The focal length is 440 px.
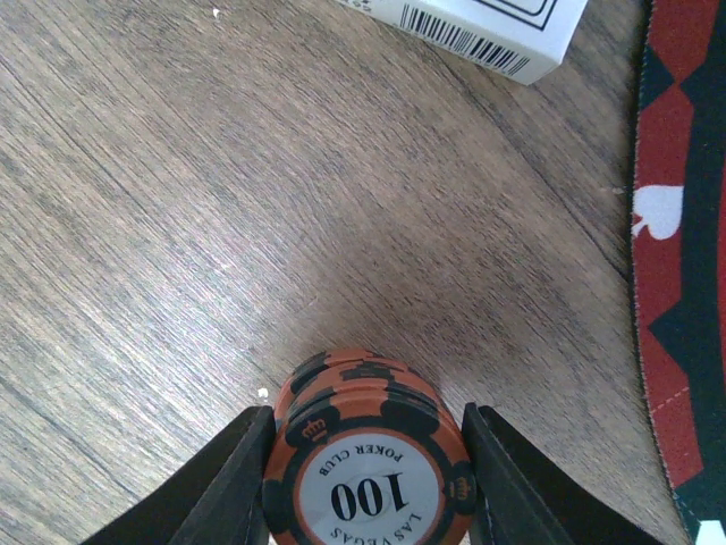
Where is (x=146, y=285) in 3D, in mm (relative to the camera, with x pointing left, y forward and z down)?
(55, 113, 3)

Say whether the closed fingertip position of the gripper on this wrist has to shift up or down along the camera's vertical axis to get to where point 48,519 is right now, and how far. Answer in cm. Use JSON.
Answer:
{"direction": "down", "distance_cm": 3.5}

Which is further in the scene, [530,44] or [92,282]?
[92,282]

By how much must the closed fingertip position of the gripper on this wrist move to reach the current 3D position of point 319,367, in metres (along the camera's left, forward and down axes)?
(0.011, 0.011, -0.012)

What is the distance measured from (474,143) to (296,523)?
91mm

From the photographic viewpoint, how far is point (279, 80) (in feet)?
0.345

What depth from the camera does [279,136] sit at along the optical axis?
0.352 feet

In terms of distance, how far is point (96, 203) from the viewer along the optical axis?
0.109 metres

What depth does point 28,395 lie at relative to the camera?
11.7cm

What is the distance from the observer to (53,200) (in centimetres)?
10.9

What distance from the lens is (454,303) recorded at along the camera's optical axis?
0.375ft

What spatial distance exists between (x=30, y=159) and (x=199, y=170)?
0.137ft

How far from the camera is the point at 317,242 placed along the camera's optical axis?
0.112 metres

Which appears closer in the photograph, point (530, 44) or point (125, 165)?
point (530, 44)

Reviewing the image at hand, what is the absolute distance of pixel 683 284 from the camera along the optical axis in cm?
11.1

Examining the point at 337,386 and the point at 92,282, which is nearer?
the point at 337,386

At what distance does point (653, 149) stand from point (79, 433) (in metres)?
0.165

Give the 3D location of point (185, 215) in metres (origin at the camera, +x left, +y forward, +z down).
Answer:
(0.044, 0.110, -0.014)

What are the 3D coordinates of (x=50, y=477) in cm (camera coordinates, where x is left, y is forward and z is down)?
(8.6, 12.1, 5.7)

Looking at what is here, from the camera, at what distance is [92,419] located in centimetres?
11.9

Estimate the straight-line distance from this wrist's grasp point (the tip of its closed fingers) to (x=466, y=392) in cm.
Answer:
3.5

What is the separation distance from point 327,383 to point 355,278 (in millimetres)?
32

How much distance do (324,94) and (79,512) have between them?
13.2 centimetres

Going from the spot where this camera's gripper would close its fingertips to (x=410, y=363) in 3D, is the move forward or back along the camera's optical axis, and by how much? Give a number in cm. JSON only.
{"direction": "forward", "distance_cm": 2.2}

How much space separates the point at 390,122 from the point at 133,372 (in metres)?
0.093
